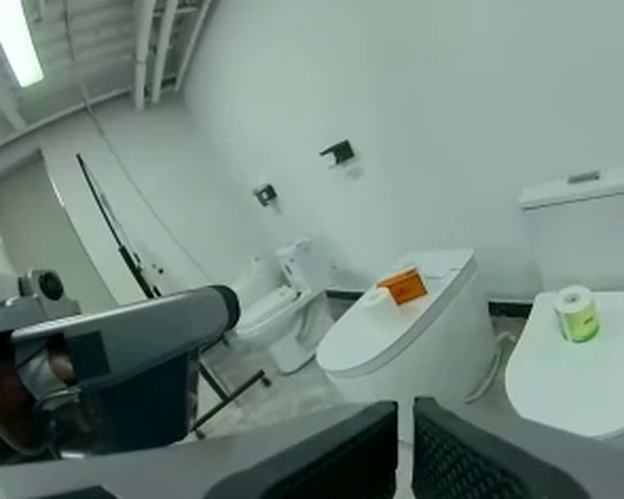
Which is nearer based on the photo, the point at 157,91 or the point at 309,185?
the point at 309,185

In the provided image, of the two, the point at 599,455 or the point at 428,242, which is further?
the point at 428,242

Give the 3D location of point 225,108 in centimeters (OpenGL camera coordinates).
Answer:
(-77.4, 117.3, -265.4)

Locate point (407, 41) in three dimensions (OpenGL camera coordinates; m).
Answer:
(0.343, 0.851, -1.111)

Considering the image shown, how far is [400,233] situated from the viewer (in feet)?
5.654

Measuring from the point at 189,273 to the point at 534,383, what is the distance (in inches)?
130.23

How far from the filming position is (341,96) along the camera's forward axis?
155.8cm

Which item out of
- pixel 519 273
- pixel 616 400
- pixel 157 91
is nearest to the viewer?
pixel 616 400

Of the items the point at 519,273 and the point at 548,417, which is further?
the point at 519,273

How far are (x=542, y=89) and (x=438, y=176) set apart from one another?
59.2 cm

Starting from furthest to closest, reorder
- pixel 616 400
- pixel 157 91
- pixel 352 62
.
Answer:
pixel 157 91
pixel 352 62
pixel 616 400

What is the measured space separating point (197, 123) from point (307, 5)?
7.288 ft

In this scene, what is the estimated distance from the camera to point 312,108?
1795 mm

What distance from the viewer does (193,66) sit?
2792 mm

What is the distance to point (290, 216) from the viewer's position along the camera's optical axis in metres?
2.643

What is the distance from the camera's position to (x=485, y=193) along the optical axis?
1171 mm

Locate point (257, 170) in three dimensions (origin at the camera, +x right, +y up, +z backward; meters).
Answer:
(-0.474, 0.657, -2.709)

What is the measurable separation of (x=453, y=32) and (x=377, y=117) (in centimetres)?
55.8

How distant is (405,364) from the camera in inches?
36.48

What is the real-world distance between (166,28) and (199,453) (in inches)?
114.17

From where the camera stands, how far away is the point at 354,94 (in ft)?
4.875

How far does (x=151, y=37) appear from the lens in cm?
230.4

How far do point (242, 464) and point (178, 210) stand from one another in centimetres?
358.9
